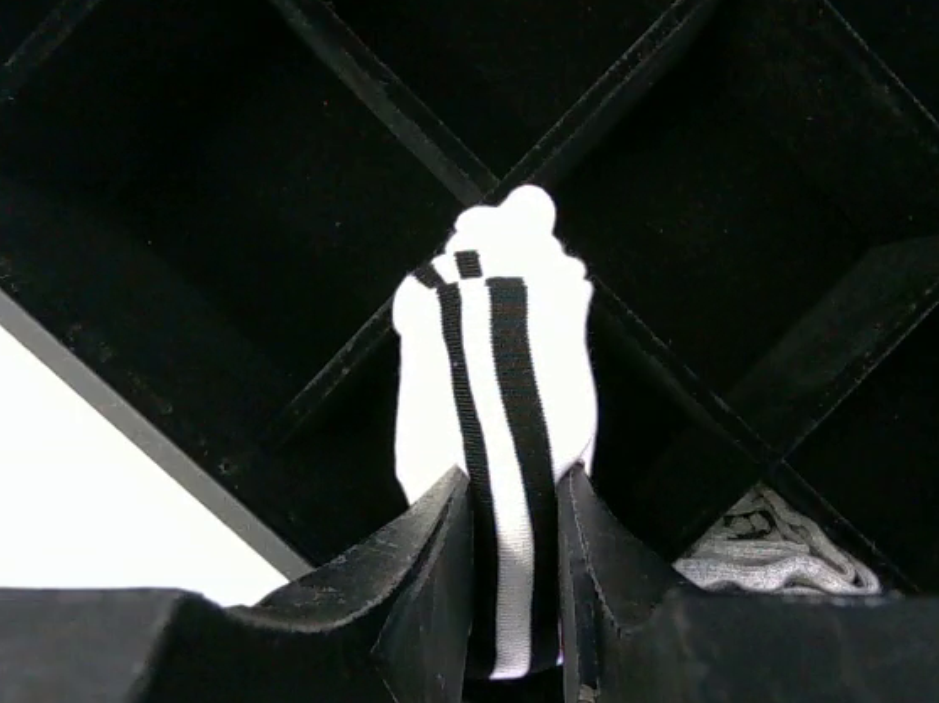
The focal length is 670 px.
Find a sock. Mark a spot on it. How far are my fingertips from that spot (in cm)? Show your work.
Where the fingertips would meet: at (517, 475), depth ≈ 14.9 cm
Sock: at (496, 403), depth ≈ 11.8 cm
Forward = object depth − fingertip depth = 11.8 − 14.9 = -3.1 cm
Right of the fingertips ≈ -0.3 cm
Down from the fingertips ≈ -1.7 cm
Straight-line distance = √(forward² + right² + down²) = √((-3.1)² + (-0.3)² + (-1.7)²) = 3.5 cm
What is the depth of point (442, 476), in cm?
12.7
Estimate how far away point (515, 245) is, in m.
0.12
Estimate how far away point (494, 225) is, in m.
0.12
